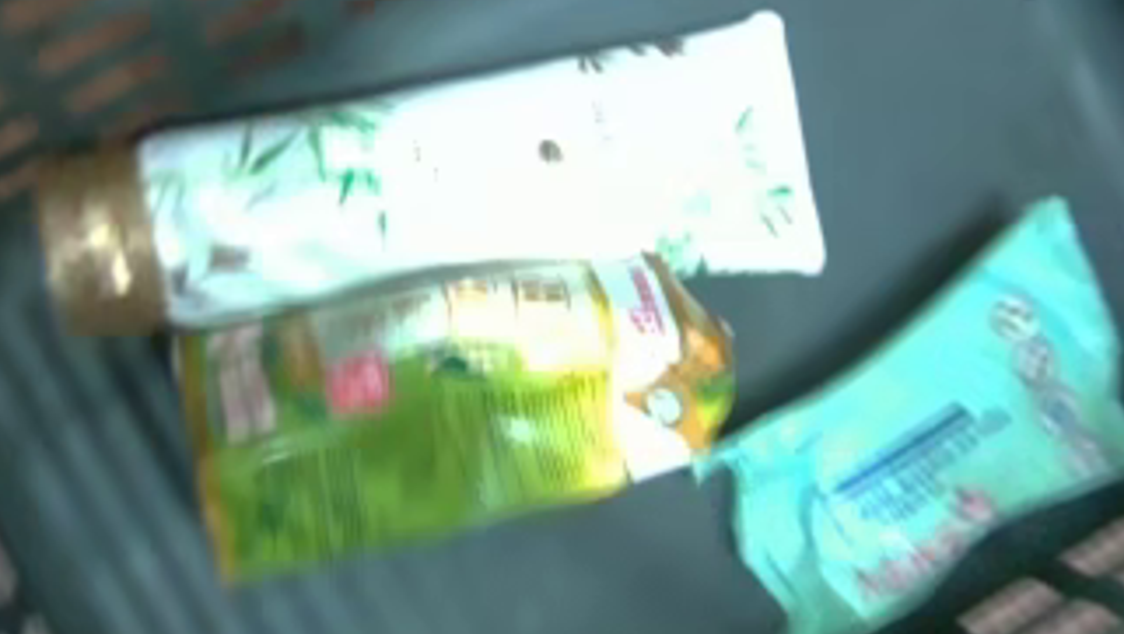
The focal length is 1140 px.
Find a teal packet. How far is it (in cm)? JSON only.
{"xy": [971, 425], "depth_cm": 32.4}
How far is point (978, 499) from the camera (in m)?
0.32
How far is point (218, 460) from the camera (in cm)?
26.6
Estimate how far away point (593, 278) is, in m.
0.30
